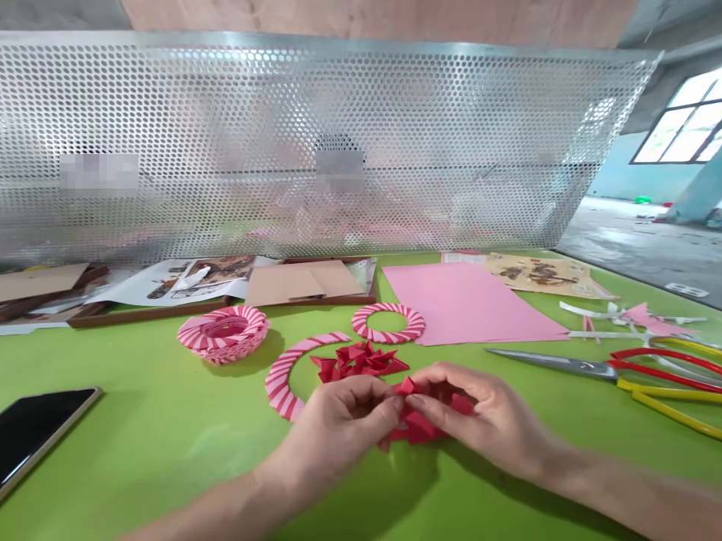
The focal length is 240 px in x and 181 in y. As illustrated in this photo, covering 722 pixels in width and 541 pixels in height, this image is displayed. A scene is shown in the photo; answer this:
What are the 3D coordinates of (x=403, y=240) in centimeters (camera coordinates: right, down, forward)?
(13.4, -12.5, 74.0)

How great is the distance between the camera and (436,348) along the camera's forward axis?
0.313m

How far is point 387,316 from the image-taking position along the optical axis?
1.241 ft

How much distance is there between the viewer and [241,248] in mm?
628

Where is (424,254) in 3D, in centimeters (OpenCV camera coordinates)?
(16.8, -5.6, 63.3)

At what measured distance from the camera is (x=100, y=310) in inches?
15.98

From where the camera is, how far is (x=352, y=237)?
0.767m

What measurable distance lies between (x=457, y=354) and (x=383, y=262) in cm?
32.6

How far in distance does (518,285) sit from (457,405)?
0.353 metres

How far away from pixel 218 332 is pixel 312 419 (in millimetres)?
234

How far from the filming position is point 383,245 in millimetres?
713

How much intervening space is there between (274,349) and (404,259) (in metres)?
0.401

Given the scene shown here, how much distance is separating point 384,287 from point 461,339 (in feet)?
0.629

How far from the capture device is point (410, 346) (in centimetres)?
31.8

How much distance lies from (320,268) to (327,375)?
303mm

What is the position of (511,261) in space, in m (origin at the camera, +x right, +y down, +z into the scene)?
(0.363, -0.029, 0.577)

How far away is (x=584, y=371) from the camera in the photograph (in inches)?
10.50

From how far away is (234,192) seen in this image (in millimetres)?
1025
